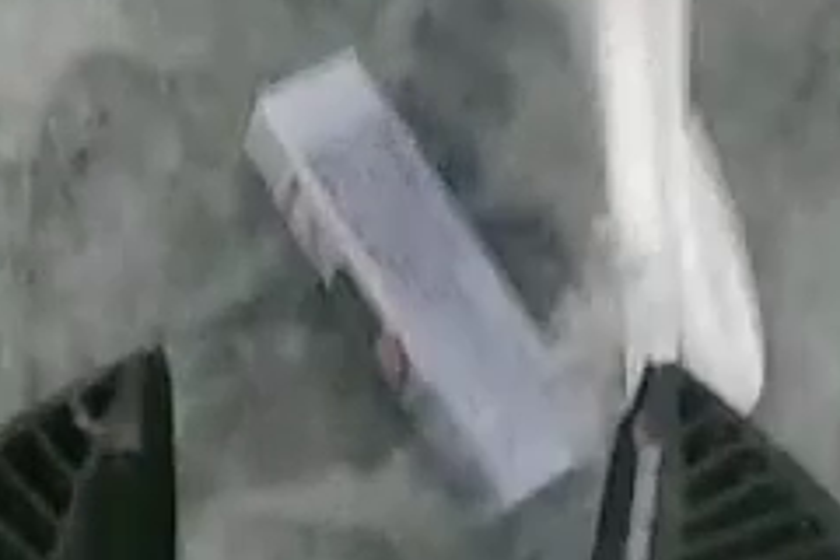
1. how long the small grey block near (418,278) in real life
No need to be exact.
0.06 metres
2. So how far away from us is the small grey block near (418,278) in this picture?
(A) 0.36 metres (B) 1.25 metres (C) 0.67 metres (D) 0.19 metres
(D)
